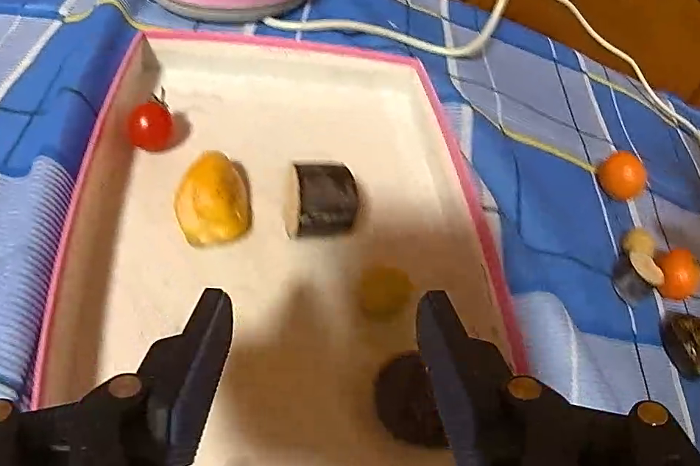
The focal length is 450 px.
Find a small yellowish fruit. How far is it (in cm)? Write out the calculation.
Position in the image: (384, 292)
Edges: (369, 320), (395, 266)
Apparent size = sqrt((395 - 369)**2 + (320 - 266)**2) = 60 px
Actual size ~ 2.7 cm
Depth = focal length * actual size / apparent size = 450 * 2.7 / 60 = 20.2 cm
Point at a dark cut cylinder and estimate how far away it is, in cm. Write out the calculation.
Position in the image: (324, 200)
Edges: (320, 163), (322, 236)
Apparent size = sqrt((322 - 320)**2 + (236 - 163)**2) = 73 px
Actual size ~ 3.2 cm
Depth = focal length * actual size / apparent size = 450 * 3.2 / 73 = 19.7 cm
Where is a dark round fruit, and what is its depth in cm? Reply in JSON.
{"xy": [403, 398], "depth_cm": 15.5}
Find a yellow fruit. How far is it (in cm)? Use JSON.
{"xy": [213, 198], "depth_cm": 19.4}
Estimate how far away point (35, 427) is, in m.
0.065
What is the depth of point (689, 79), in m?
0.474
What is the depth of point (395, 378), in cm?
16.2
